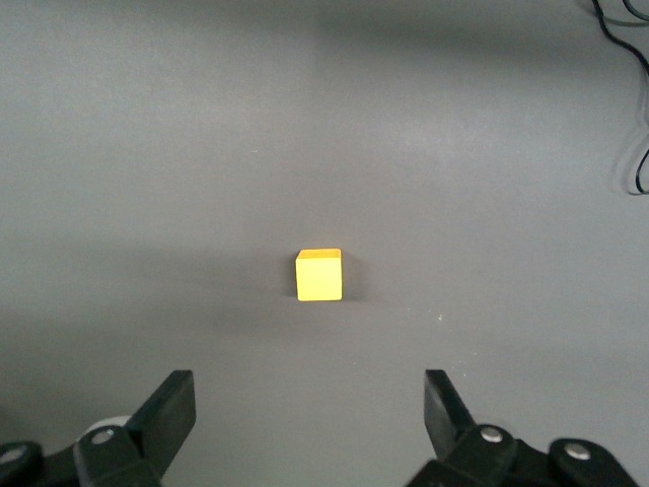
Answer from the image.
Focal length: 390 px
- Need depth of the point at [200, 447] from the camera. [centimeters]
- 55.2cm
- So how far is the point at [101, 84] from the point at [200, 447]? [centimeters]
- 49.4cm
- Please report the distance between the lens and the point at [146, 366]. [centimeters]
- 53.1cm
- Estimate the camera's range to the point at [217, 53]. [centimeters]
- 44.9cm
- Tell me the distance between the camera and the point at [174, 235]. [centimeters]
- 49.3cm
- Which is nearer to the camera, would you say: the point at [101, 84] or the point at [273, 407]?
- The point at [101, 84]
- How far back from the lens is the point at [204, 392]? [centimeters]
- 53.5cm
